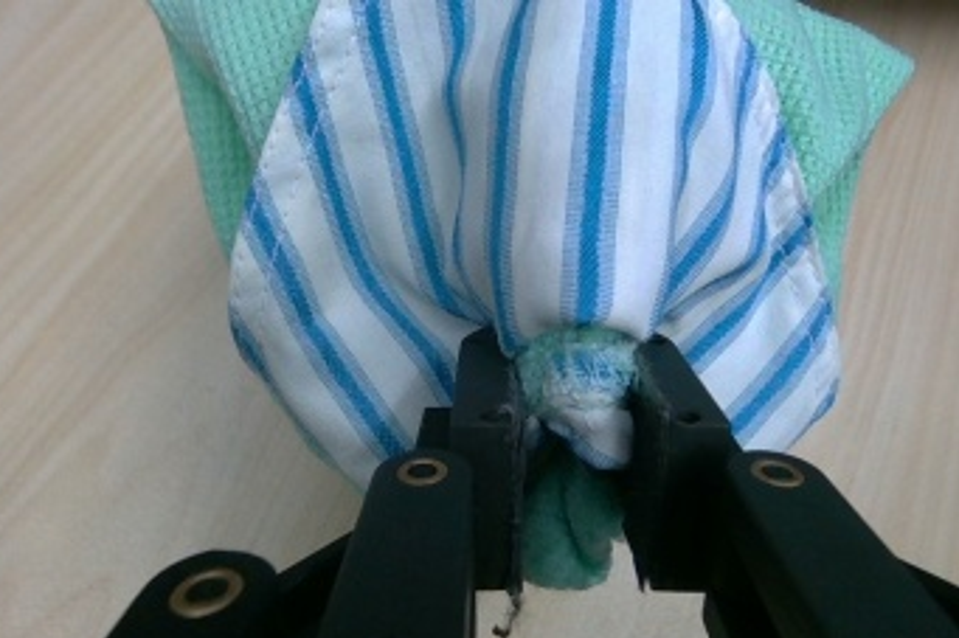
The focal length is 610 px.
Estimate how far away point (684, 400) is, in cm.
7.9
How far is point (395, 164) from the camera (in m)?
0.096
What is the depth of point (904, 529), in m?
0.189
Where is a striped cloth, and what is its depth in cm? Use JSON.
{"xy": [532, 181], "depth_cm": 8.2}
